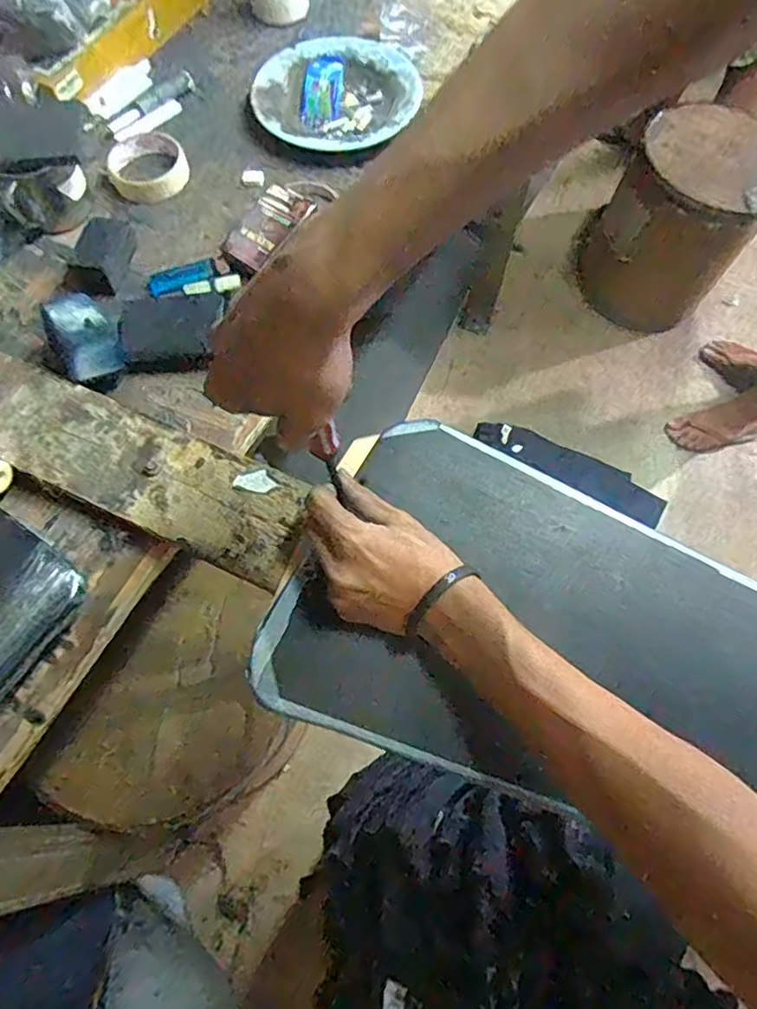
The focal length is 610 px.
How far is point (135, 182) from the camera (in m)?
0.675
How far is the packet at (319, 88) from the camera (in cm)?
74.0
